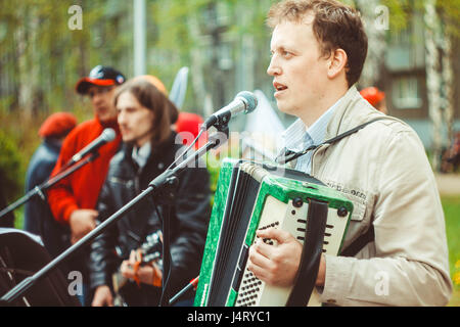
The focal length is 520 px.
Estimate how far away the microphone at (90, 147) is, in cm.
364.1
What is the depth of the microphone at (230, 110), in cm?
219.7
